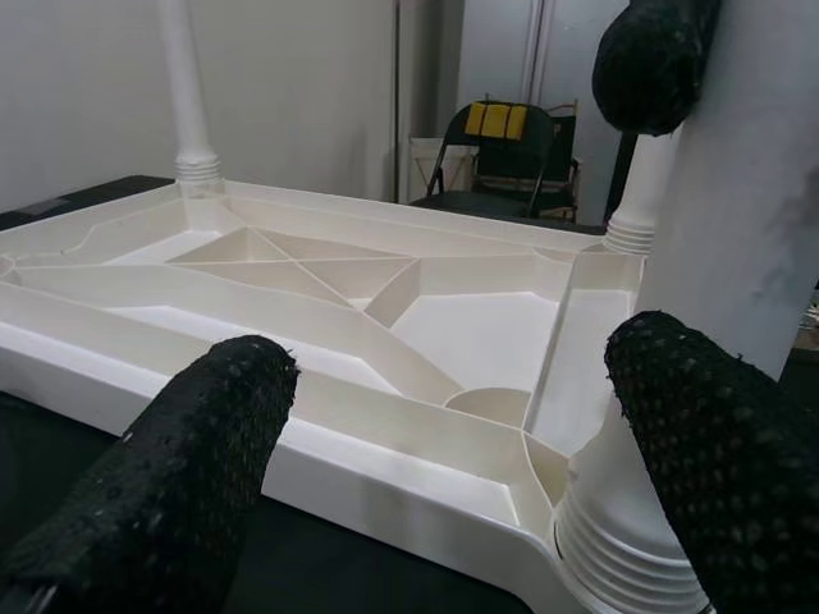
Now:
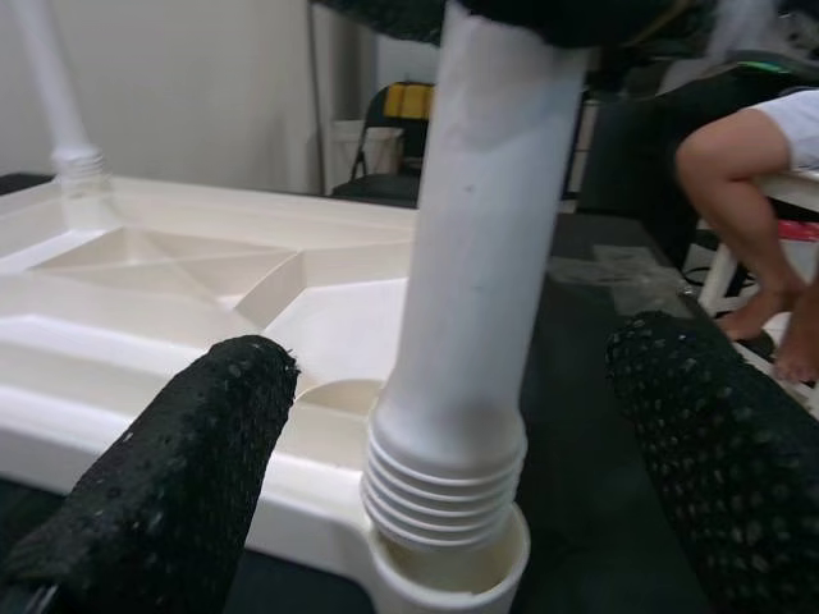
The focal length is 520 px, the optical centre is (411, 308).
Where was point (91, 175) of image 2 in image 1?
[209, 178]
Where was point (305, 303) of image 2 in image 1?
[422, 310]
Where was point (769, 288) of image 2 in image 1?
out of view
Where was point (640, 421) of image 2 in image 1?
on the gripper
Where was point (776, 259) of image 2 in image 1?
out of view
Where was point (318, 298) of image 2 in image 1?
[434, 306]
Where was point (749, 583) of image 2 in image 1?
on the gripper
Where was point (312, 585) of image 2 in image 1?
[468, 600]
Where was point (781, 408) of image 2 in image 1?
on the gripper
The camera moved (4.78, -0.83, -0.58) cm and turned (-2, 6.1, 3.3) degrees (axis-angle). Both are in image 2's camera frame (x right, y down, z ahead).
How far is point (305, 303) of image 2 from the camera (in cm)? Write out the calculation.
Match in image 1: (422, 310)
Lens distortion: small
Without the rotation = (422, 310) rotated by (2, -6.1, -3.3) degrees = (366, 293)
Shift in x = 366 − 305 = 61 px
Pixels from centre = 366 − 411 = -45 px
Depth = (focal length × move right − pixels from centre × move ahead) ÷ shift = (520 × 4.78 − (-45) × (-0.58)) ÷ 61 = (2485.6 − 26.1) ÷ 61 = 2459.5 ÷ 61 = 40.3 cm
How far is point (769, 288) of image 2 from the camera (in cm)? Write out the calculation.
Match in image 1: out of view, so can't triangulate
Estimated depth ≈ 107.6 cm
